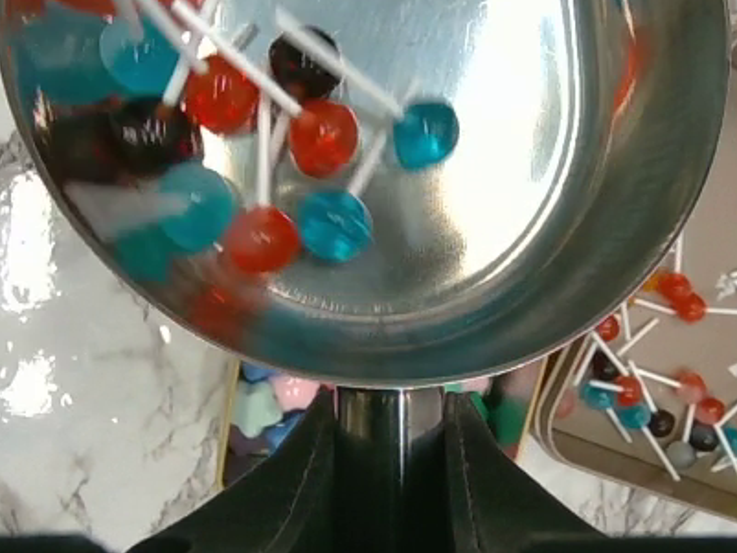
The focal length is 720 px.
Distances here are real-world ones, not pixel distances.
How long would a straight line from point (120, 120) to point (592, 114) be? 10 centimeters
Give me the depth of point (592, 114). 15 centimeters
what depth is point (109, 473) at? 30 centimeters
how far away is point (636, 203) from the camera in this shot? 14 centimeters
